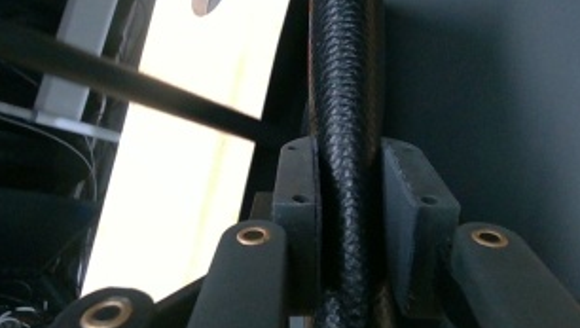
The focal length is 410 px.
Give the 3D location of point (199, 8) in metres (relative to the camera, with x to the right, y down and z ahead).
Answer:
(-0.073, -0.126, 0.331)

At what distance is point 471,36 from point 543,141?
57 mm

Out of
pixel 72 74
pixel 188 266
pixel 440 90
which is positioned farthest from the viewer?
pixel 188 266

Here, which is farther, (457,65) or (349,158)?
(457,65)

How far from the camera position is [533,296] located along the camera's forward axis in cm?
5.7

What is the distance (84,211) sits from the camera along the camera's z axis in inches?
56.52

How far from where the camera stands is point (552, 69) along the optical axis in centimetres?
15.2

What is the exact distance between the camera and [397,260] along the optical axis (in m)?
0.09

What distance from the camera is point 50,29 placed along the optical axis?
5.130ft

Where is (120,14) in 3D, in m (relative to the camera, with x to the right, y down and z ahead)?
(-0.625, -0.554, 1.523)

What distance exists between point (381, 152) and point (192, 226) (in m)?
0.20

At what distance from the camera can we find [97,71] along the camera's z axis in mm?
135

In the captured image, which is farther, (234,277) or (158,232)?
(158,232)

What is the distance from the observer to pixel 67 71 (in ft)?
0.43

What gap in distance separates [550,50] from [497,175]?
5.3 cm

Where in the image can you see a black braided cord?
(342, 65)

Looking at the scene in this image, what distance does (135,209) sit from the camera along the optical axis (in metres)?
0.34

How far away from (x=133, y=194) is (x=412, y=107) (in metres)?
0.24
